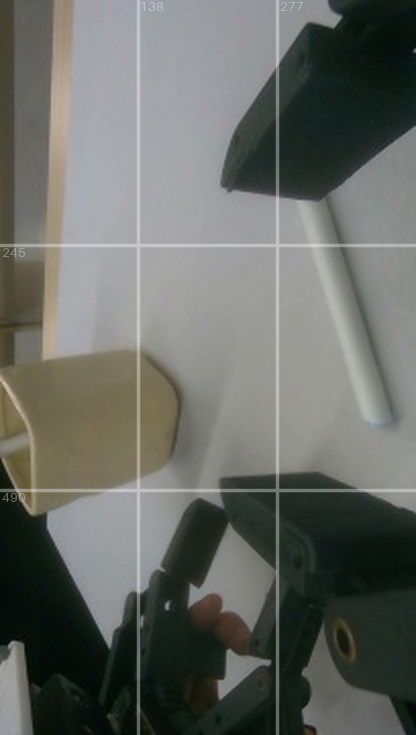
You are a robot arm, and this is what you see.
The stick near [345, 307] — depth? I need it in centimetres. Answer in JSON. {"estimate_cm": 19.9}
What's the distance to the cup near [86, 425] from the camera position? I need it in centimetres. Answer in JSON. {"estimate_cm": 28.0}
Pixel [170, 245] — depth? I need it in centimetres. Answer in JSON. {"estimate_cm": 31.1}
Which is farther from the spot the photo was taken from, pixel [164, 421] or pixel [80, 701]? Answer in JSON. {"estimate": "pixel [164, 421]"}
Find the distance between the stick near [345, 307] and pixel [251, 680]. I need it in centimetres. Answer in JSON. {"estimate_cm": 15.1}
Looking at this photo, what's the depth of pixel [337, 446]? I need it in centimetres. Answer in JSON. {"estimate_cm": 22.5}
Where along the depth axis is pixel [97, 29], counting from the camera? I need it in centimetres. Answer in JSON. {"estimate_cm": 34.2}
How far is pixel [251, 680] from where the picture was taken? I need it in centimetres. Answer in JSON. {"estimate_cm": 14.5}
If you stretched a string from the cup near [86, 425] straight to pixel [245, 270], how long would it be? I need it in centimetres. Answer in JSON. {"estimate_cm": 13.7}
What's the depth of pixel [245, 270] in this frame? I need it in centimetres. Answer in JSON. {"estimate_cm": 25.7}
